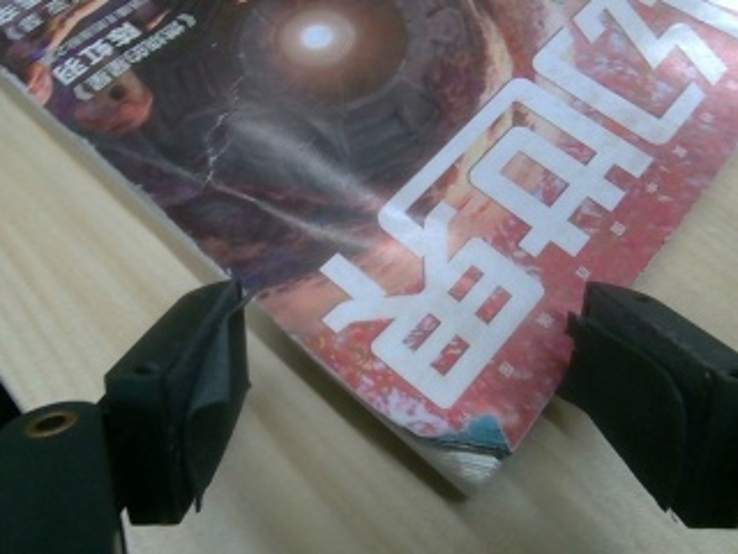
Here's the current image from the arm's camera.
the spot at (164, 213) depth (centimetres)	12.0
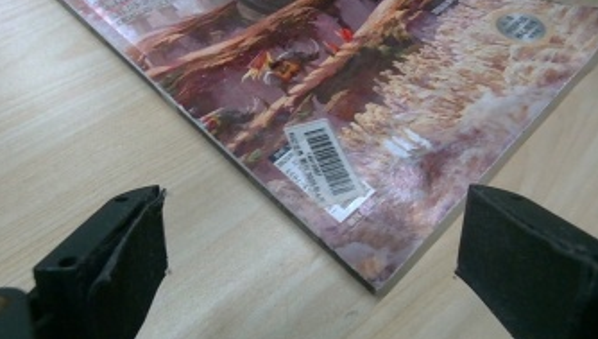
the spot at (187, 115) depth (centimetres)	17.4
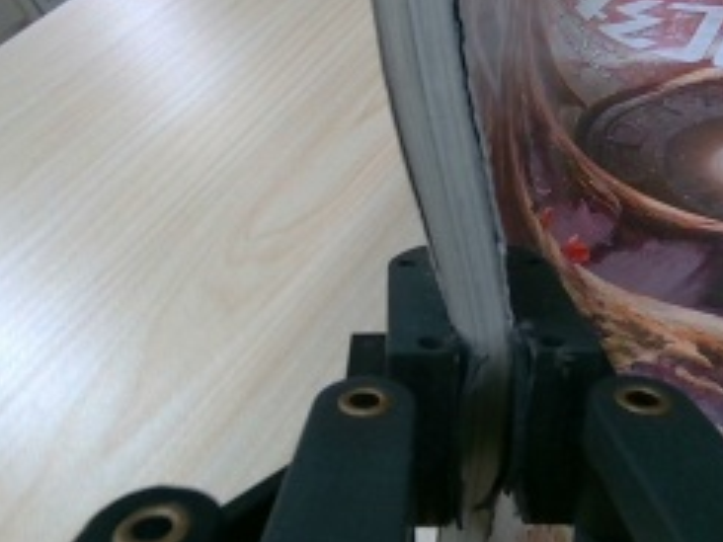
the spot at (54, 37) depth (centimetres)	45.2
